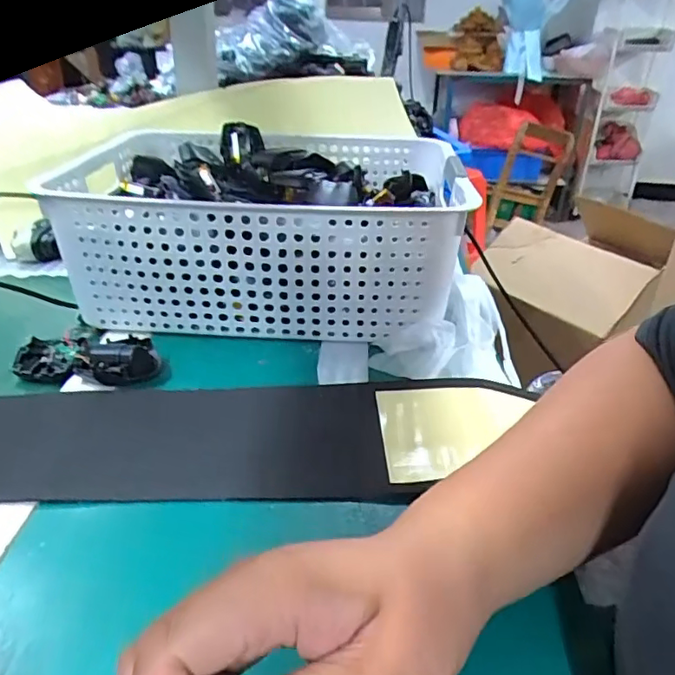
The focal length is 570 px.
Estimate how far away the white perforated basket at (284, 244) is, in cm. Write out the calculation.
Edges: (33, 189), (479, 203)
True size ≈ 43.4 cm
Size in pixels = √((479 - 33)² + (203 - 189)²) = 446 px
Depth = focal length · true size / size in pixels = 570 · 43.4 / 446 = 55.5 cm
